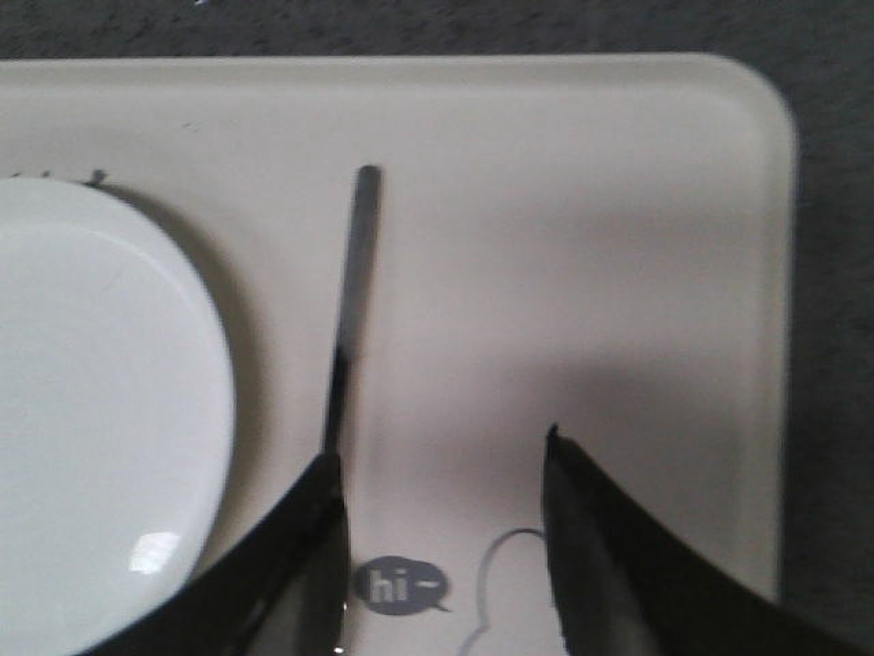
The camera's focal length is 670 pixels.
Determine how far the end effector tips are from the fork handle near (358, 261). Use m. I'd put it at 0.14 metres.
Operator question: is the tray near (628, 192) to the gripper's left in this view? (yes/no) no
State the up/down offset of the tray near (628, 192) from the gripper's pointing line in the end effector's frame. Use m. Shift 0.03 metres up to line up.
